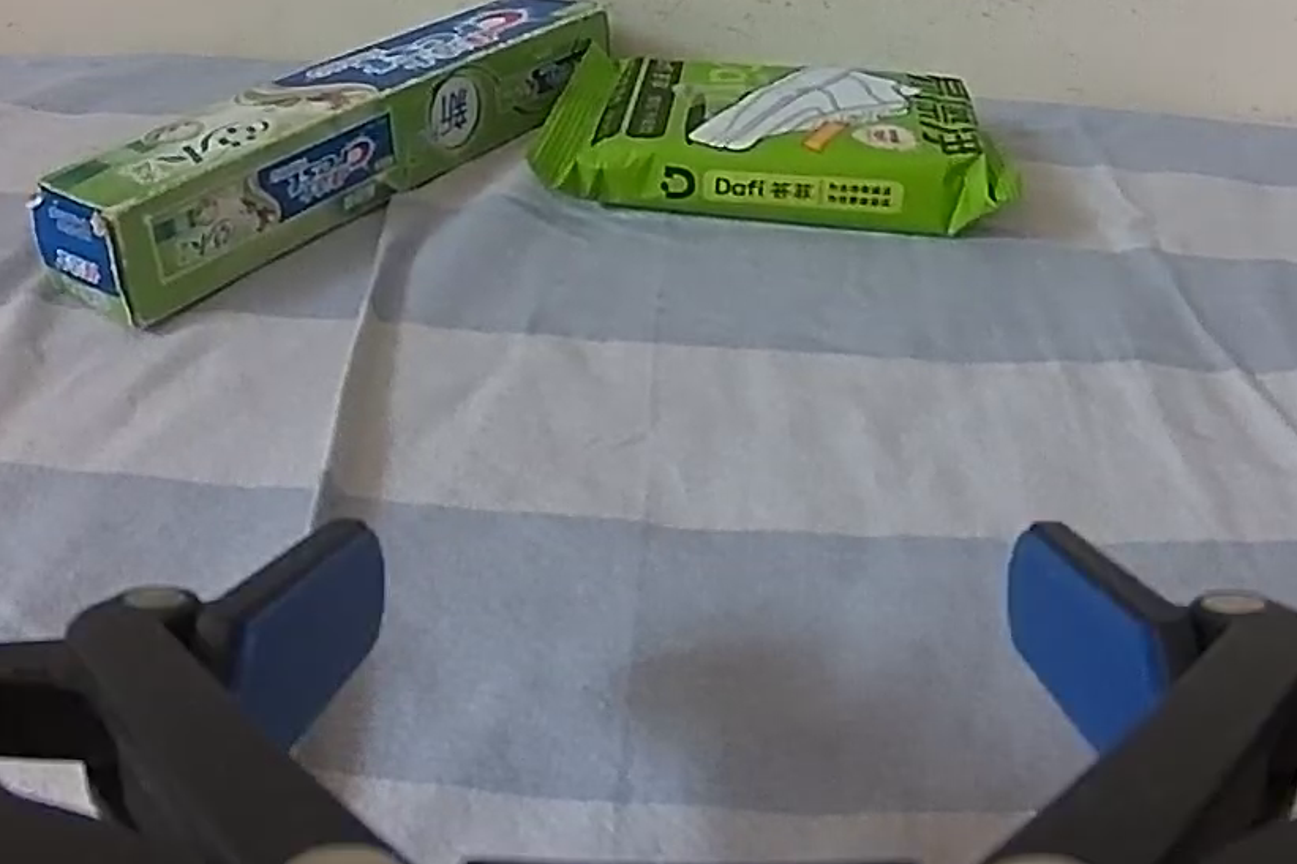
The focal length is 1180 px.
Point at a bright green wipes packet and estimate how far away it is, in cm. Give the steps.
Position in the image: (864, 150)
Opposite edges: (546, 121), (1004, 161)
Size in pixels = √((1004 − 546)² + (161 − 121)²) = 460 px
Physical size ≈ 12.9 cm
Depth = focal length × physical size / size in pixels = 1180 × 12.9 / 460 = 33.1 cm
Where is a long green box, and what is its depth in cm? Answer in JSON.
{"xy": [188, 207], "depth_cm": 26.3}
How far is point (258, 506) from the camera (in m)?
0.211
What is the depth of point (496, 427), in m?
0.238
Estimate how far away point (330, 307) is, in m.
0.272
